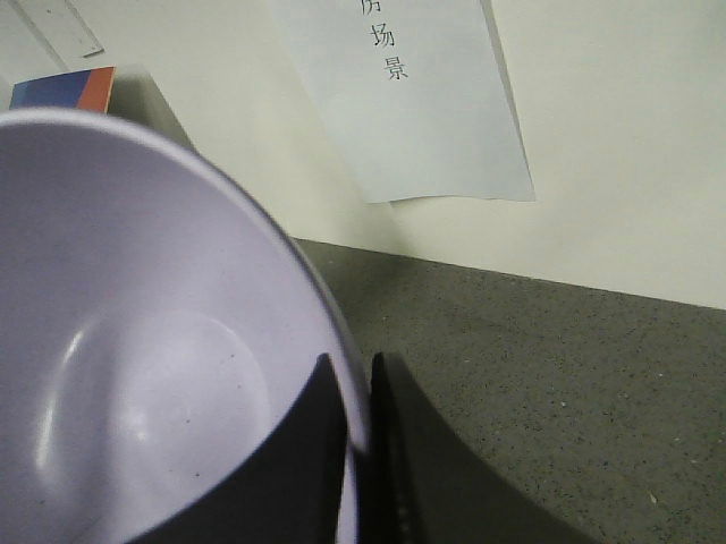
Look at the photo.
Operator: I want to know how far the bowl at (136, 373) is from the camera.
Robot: ~6.3 inches
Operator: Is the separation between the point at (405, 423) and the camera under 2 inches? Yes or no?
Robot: no
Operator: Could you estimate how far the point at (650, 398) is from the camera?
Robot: ~18.7 inches
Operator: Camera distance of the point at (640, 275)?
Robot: ~21.2 inches
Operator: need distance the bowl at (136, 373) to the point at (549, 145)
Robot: ~16.8 inches
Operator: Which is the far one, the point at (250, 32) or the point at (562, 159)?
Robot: the point at (250, 32)
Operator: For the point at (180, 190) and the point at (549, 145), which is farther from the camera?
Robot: the point at (549, 145)
